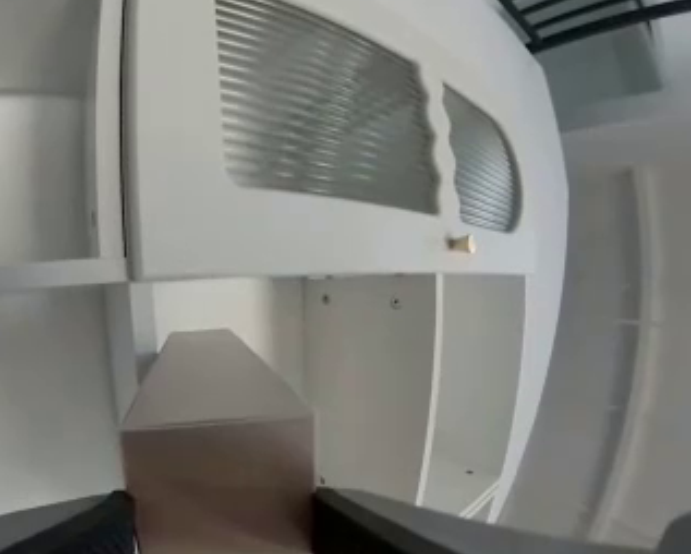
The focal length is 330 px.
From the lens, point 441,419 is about 0.722 metres away.
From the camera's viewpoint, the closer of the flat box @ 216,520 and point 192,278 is the flat box @ 216,520.
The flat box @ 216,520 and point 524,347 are 0.674 metres apart.
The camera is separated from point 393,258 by 0.319 metres.
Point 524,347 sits 0.627 metres from the camera.
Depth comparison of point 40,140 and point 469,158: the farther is point 469,158.
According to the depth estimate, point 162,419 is 0.073 metres from the camera.
